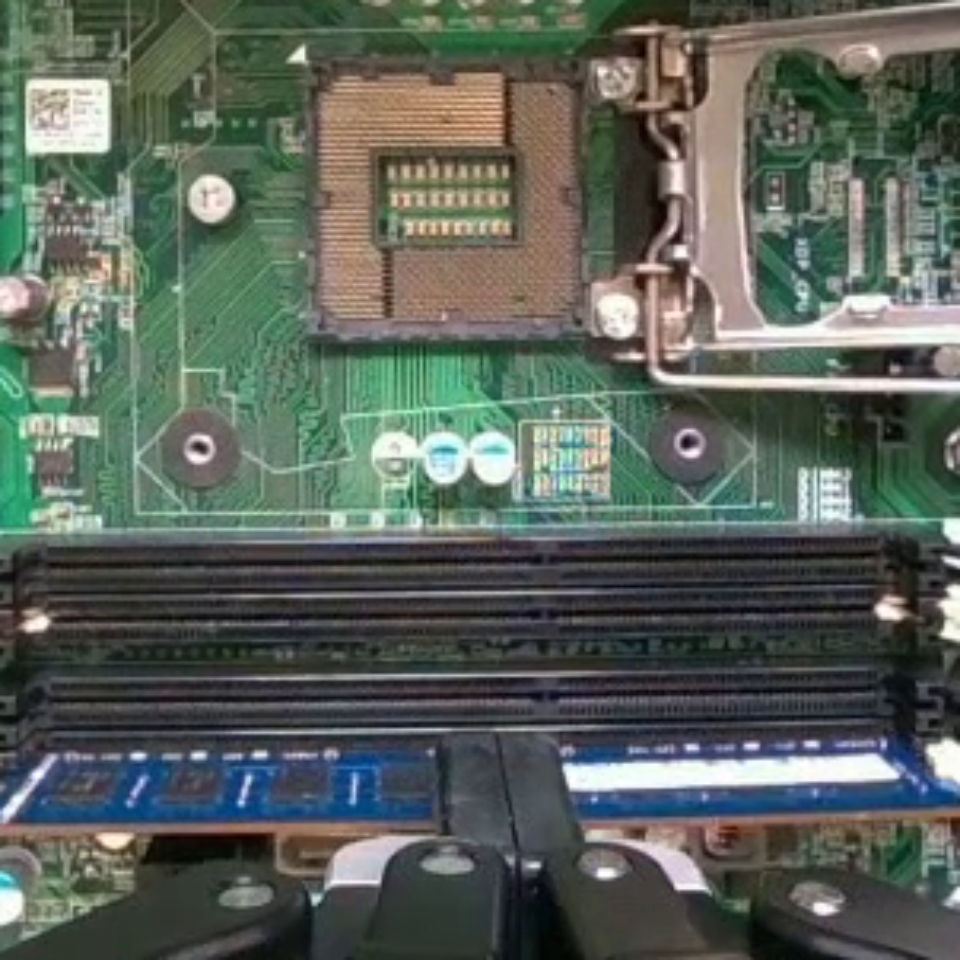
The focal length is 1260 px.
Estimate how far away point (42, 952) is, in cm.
9.6
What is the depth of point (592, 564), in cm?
18.9
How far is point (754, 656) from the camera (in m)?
0.19
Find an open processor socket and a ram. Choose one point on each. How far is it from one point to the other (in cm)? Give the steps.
Open processor socket: pixel (459, 201), depth ≈ 19.2 cm
Ram: pixel (217, 783), depth ≈ 17.9 cm
Difference across the image ≈ 9.2 cm
Depth difference = 19.2 − 17.9 = 1.3 cm
Total distance = √(difference across the image² + depth difference²) = √(9.2² + 1.3²) = 9.3 cm
